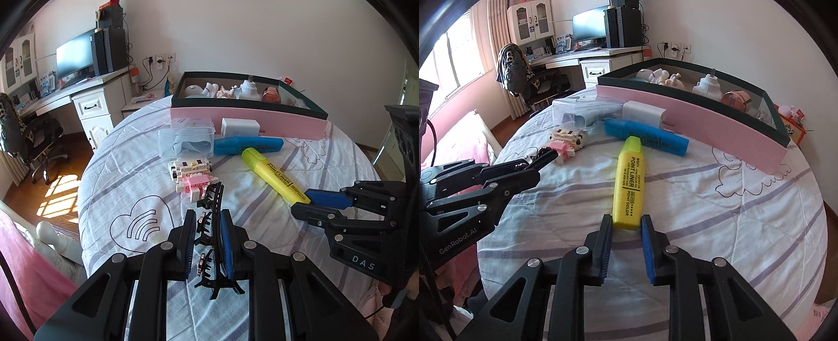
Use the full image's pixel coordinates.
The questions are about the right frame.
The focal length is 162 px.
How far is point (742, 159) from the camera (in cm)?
16.1
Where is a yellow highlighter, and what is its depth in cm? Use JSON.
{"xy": [628, 181], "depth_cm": 13.4}
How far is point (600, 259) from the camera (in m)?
0.073
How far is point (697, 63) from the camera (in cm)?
94.9
